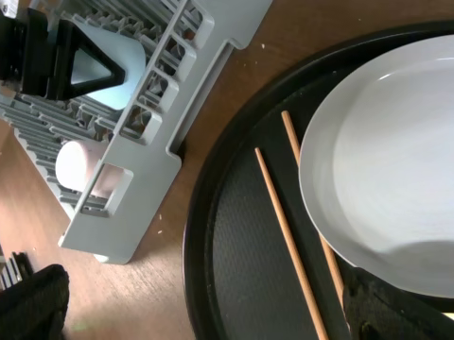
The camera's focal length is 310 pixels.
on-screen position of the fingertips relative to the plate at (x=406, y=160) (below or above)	below
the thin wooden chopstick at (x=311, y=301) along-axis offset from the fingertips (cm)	11.4
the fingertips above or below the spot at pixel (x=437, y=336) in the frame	above
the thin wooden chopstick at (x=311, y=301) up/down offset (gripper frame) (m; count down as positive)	+0.134
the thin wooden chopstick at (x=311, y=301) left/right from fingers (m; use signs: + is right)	+0.088
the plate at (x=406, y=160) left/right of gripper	right
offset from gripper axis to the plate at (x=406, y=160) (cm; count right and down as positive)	[+15.7, +2.1]
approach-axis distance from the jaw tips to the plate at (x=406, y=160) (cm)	15.0
